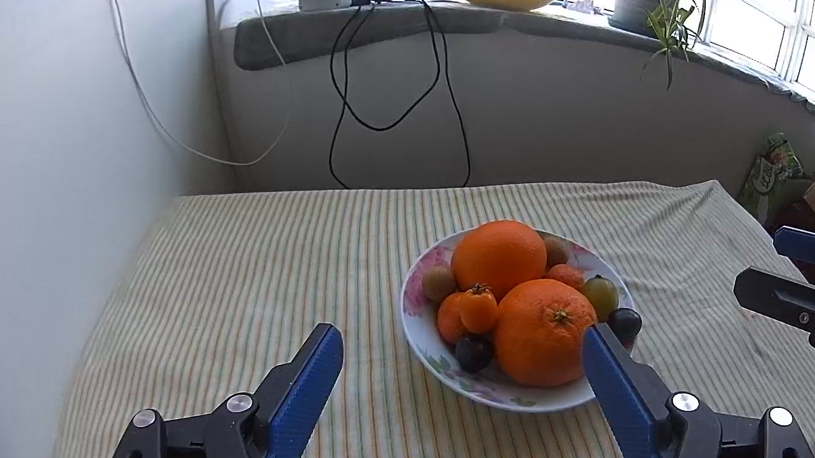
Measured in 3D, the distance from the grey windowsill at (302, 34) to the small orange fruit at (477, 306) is 0.478 m.
